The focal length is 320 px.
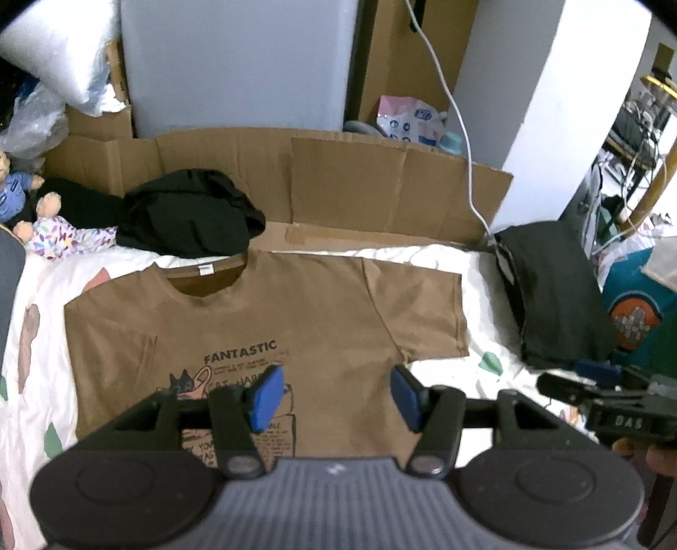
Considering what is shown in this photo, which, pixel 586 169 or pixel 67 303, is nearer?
pixel 67 303

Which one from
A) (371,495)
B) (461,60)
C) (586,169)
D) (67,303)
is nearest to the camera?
(371,495)

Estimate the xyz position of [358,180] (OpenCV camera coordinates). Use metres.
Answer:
(0.043, -0.230, 0.582)

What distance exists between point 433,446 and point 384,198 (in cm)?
60.3

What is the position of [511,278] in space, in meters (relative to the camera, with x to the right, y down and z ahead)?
(0.364, -0.041, 0.577)

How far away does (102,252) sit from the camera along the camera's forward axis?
48.0cm

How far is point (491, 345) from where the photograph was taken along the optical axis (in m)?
0.523

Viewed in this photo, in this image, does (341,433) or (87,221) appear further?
(87,221)

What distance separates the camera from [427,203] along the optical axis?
61.5 centimetres

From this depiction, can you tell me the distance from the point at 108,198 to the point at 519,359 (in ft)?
3.088

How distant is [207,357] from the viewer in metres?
0.455

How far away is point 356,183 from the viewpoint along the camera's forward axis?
1.926 ft

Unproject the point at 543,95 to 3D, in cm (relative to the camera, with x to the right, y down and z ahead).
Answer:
(37.7, -36.7, 38.3)

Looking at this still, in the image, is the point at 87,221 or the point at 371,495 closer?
the point at 371,495

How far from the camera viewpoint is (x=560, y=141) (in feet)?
1.486

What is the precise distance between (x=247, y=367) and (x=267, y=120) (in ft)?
1.500

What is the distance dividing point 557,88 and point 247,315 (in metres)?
0.699

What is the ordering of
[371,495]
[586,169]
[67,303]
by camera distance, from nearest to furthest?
[371,495] < [67,303] < [586,169]

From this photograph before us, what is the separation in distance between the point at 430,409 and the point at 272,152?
58.1 cm

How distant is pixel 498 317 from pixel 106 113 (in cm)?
89.2

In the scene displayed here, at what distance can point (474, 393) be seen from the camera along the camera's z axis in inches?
18.46

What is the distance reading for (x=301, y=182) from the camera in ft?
1.946

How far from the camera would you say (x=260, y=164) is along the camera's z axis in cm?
57.6
